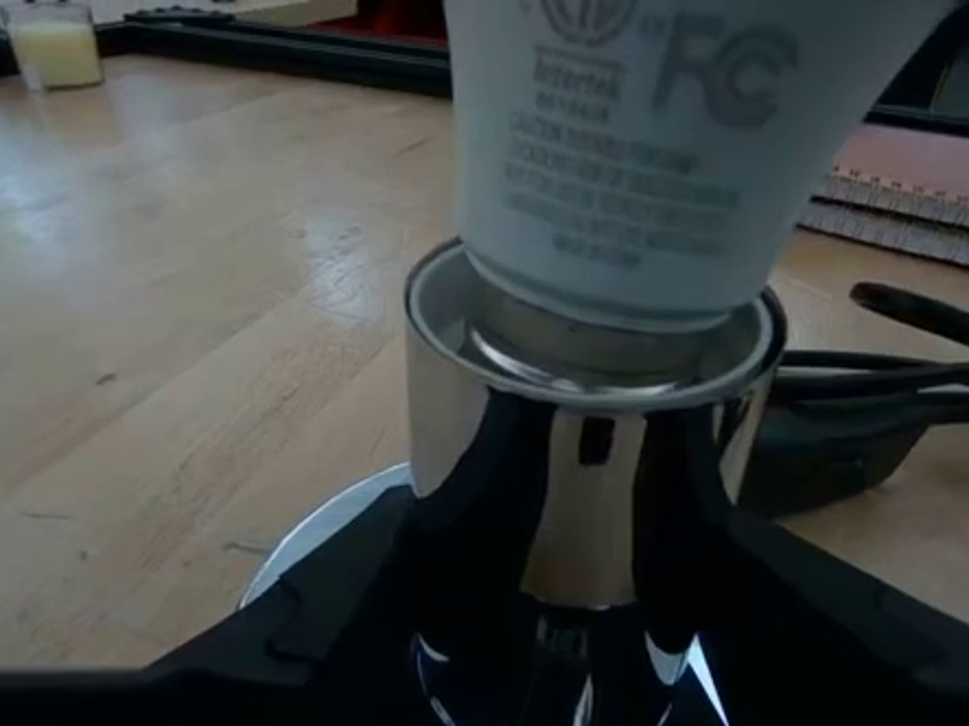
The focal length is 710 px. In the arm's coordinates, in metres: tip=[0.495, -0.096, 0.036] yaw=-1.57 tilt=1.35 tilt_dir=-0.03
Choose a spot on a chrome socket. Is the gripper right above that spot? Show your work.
Chrome socket: at (591, 473)
Spot straight below the gripper: (518, 671)
Gap right in the picture ≈ -0.002 m
Gap up in the picture ≈ -0.025 m (measured parallel to the ground, though from here the point appears above the landing spot)
Picture right, in the arm's axes = (cos(yaw), sin(yaw)) = (cos(-1.57), sin(-1.57)) = (0.001, -1.000)
Picture up, in the arm's axes = (-sin(yaw), cos(yaw)) = (1.000, 0.001)
Move = gap right × picture right + gap up × picture up = -0.002 × (0.001, -1.000) + (-0.025) × (1.000, 0.001) = (-0.025, 0.002) m
New position = tip + move = (0.495, -0.096) + (-0.025, 0.002) = (0.470, -0.094) m
Distance to move = √((-0.025)² + 0.002²) = 0.025 m
Lined up (within 0.02 m)? 0.025 ≥ 0.02, so no
